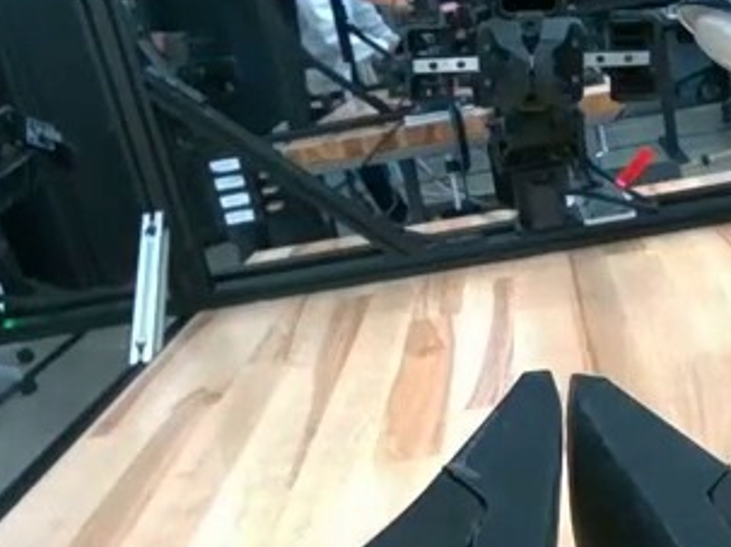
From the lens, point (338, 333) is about 67.2 cm away.
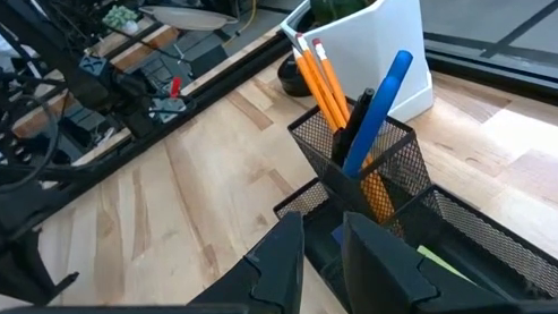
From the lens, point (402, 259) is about 7.4 cm away.
